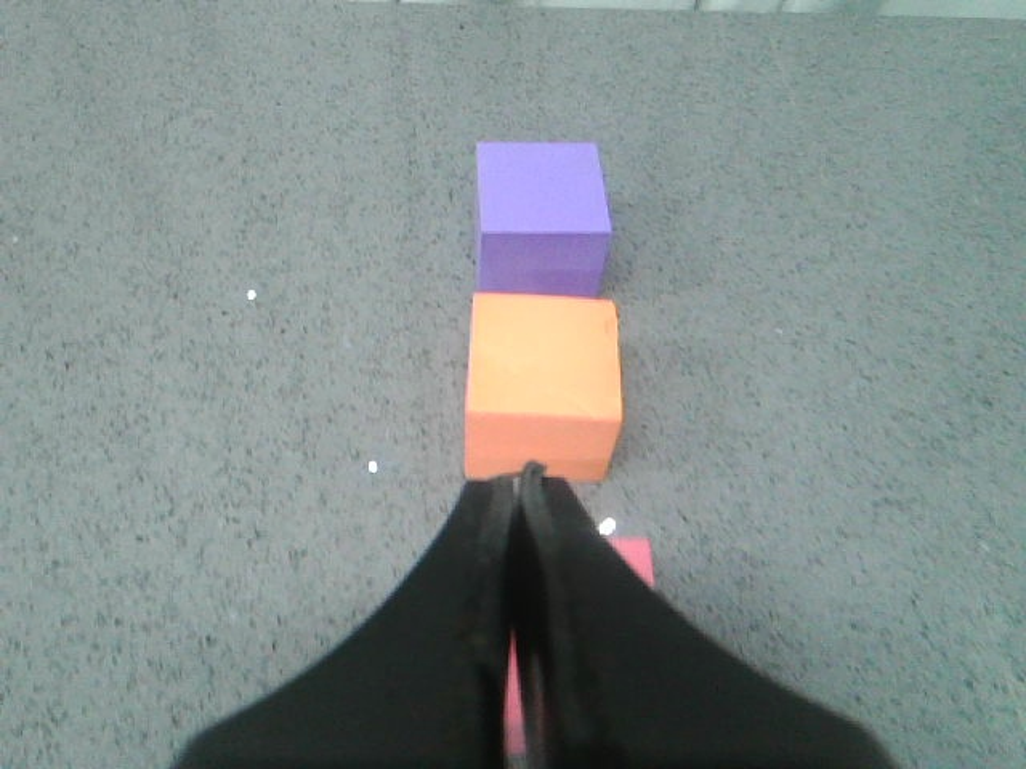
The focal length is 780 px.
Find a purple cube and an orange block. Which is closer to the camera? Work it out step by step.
Purple cube: pixel (542, 212), depth ≈ 37.3 cm
Orange block: pixel (542, 372), depth ≈ 32.3 cm
Comparison: 32.3 < 37.3
Answer: orange block
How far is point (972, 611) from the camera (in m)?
0.337
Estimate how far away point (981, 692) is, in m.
0.318
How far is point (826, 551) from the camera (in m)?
0.350
